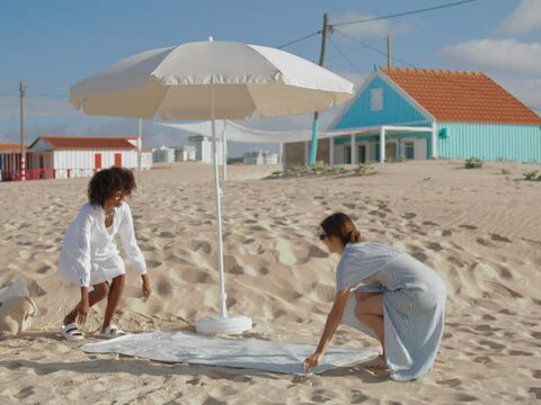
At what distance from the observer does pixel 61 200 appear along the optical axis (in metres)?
12.5

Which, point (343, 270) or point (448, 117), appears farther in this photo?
point (448, 117)

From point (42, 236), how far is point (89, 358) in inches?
153

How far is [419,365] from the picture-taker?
14.3 feet

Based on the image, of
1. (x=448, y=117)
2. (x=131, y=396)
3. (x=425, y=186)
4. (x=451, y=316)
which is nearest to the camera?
(x=131, y=396)

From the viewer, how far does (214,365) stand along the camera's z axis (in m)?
4.67

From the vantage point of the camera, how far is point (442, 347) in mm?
5252

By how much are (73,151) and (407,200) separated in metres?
34.6

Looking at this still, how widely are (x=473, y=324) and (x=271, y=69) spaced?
9.04 ft

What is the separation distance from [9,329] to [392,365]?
2.86m

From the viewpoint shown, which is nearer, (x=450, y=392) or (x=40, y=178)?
(x=450, y=392)

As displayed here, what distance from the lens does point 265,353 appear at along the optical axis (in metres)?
4.92

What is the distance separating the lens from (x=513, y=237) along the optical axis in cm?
842

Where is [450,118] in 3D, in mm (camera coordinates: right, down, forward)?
(6527, -3052, 27061)

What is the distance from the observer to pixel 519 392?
4.17 meters

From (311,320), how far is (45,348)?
2.23 m

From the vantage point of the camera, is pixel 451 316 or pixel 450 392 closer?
pixel 450 392

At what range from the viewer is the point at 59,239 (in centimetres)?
824

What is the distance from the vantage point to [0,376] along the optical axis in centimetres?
430

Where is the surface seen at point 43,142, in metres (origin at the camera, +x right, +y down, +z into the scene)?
(-13.46, -3.58, 43.24)

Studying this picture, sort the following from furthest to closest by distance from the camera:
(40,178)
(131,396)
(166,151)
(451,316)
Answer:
(166,151) → (40,178) → (451,316) → (131,396)

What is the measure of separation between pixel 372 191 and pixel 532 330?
238 inches

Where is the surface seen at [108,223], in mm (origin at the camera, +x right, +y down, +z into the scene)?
(-1175, 152, 5319)
